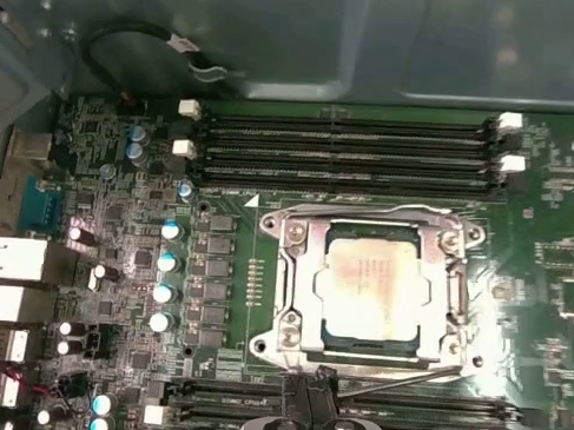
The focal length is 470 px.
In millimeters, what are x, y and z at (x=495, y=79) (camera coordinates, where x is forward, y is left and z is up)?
(211, -94, 61)

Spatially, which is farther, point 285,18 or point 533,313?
point 533,313

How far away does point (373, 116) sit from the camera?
234 millimetres

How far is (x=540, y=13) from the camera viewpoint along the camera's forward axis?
167 millimetres

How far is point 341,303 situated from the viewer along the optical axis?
206mm

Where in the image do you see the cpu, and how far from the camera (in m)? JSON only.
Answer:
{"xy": [376, 282], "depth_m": 0.207}

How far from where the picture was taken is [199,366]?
0.208 meters

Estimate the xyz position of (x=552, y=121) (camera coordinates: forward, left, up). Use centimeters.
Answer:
(23.2, -13.1, 4.6)

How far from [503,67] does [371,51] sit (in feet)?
0.192

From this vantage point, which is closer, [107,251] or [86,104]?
[107,251]

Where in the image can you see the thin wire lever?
(433, 375)

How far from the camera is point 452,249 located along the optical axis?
0.693 ft

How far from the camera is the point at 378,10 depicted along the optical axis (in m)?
0.172

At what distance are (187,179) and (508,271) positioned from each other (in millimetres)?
156

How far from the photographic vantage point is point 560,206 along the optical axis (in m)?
0.221

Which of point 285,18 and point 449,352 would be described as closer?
point 285,18

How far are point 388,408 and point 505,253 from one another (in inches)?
3.47

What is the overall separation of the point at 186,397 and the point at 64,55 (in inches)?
6.09

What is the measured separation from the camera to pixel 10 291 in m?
0.190
